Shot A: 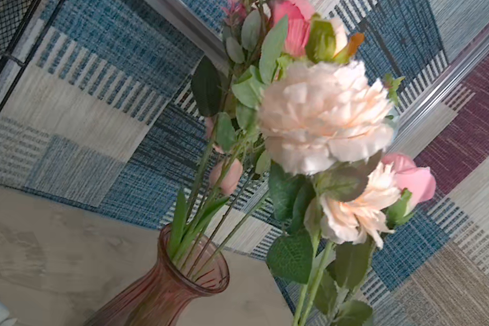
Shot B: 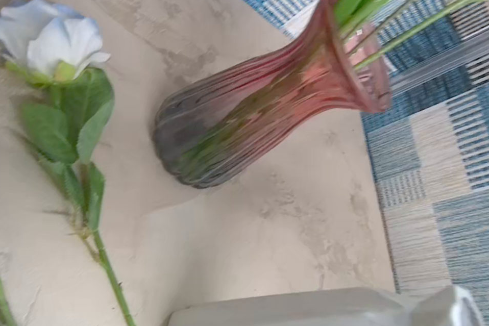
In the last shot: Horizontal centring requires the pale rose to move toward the right.
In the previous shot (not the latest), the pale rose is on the right.
